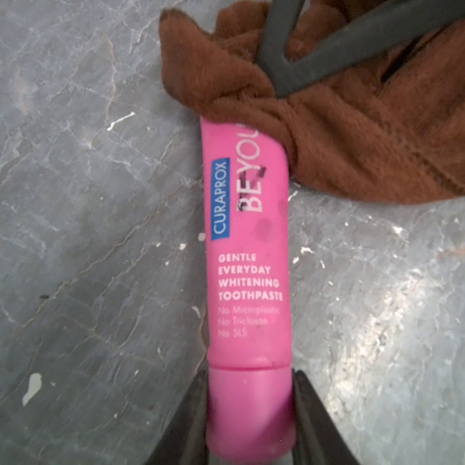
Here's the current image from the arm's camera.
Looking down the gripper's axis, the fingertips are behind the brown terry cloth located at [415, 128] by 0.062 metres.
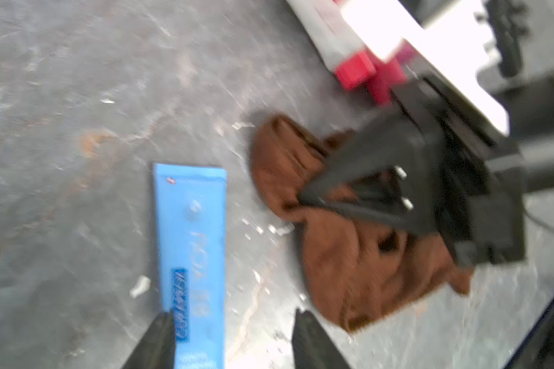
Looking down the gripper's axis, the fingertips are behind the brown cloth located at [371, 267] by 0.085 metres.
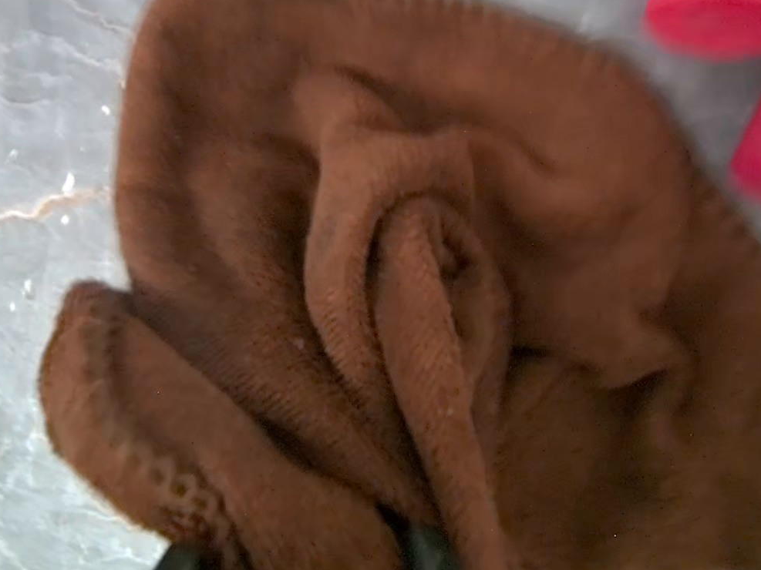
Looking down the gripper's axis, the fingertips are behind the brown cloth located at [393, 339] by 0.012 metres.
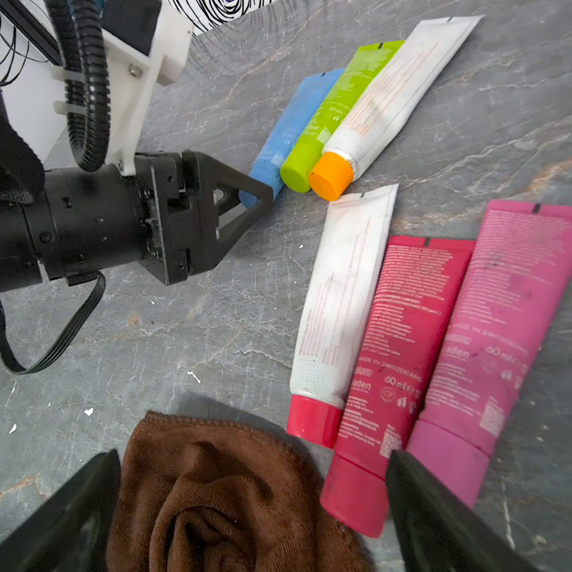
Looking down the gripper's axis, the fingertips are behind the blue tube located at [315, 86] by 0.276 metres.
